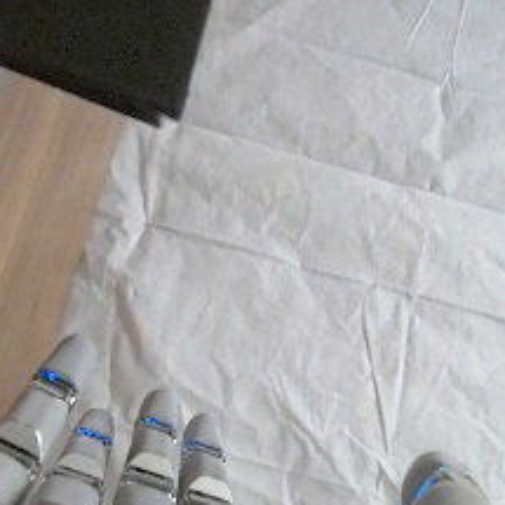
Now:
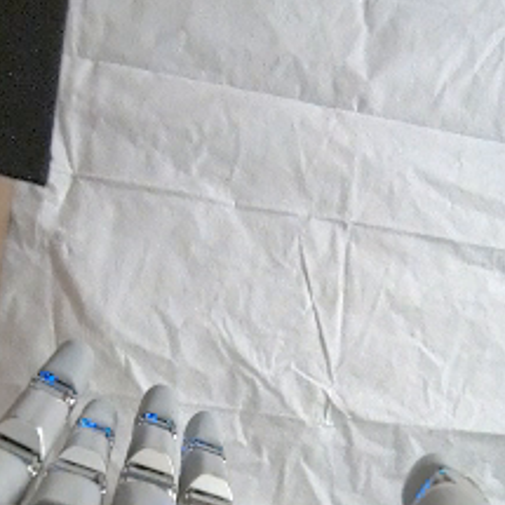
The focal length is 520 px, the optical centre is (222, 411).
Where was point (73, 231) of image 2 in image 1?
[141, 274]
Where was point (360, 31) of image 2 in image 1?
[436, 118]
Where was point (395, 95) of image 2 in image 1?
[468, 179]
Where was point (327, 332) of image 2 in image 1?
[385, 401]
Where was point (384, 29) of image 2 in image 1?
[459, 118]
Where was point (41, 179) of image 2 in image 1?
[175, 113]
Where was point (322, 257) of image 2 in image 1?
[385, 325]
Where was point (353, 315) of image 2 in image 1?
[413, 388]
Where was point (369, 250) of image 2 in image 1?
[434, 324]
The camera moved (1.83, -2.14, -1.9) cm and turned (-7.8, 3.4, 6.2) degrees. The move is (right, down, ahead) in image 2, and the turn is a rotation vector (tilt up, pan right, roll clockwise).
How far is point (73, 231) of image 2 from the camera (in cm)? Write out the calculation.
In image 1: (141, 274)
Lens distortion: small, but non-square pixels can throw off triangulation
Estimated depth ~ 52.6 cm
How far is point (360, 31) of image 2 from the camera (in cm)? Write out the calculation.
In image 1: (436, 118)
Lens distortion: small, but non-square pixels can throw off triangulation
Estimated depth ~ 57.0 cm
